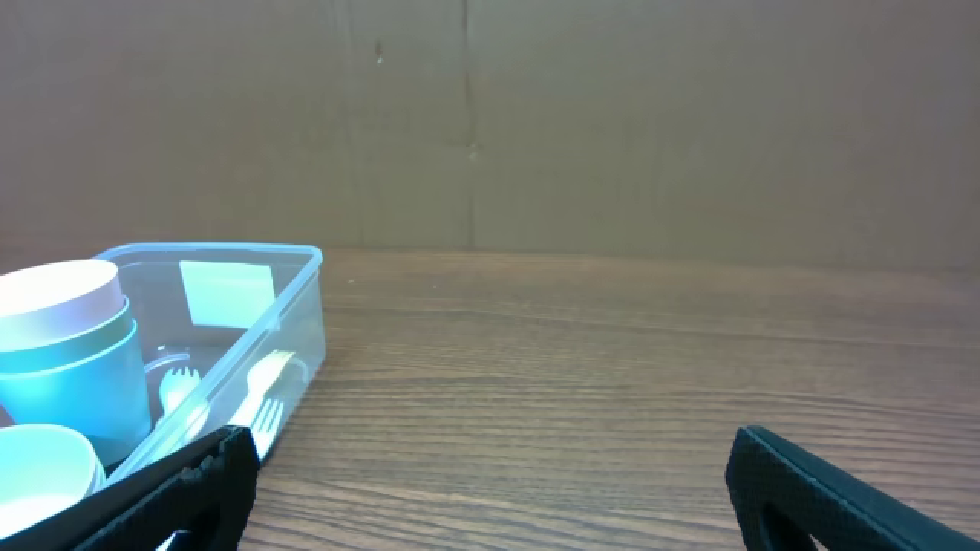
With respect to the fingers, the teal bowl at <86, 343> is located on the left.
The forward distance from the fingertips along the approach axis to the teal bowl at <86, 343> is 168 mm.
